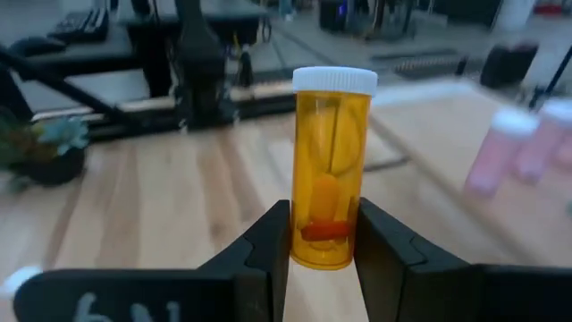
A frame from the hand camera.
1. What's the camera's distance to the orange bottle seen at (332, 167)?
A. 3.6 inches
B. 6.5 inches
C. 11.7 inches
A
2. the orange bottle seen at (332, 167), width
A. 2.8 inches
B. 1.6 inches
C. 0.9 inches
C
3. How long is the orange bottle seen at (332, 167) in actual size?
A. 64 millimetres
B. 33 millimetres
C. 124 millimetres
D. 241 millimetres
A
